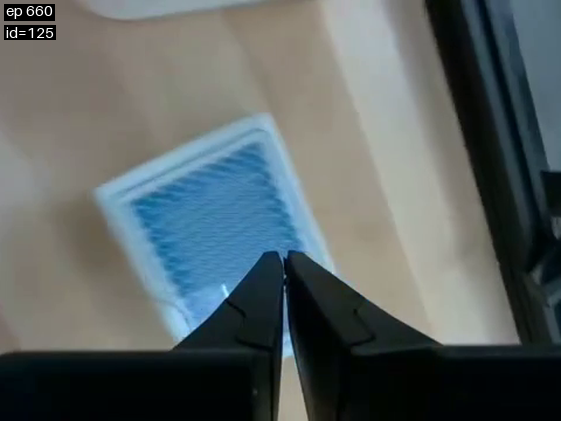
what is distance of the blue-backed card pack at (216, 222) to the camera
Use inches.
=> 6.3 inches
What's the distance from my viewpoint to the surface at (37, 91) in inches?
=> 5.2 inches
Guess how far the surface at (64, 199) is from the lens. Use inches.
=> 5.5 inches
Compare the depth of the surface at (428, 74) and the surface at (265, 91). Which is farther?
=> the surface at (428, 74)
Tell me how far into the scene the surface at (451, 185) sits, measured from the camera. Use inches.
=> 8.2 inches
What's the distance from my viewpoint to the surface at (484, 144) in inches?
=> 7.8 inches
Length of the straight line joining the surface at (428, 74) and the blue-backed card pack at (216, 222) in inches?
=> 5.0 inches
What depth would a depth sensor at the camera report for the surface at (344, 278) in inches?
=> 7.5 inches
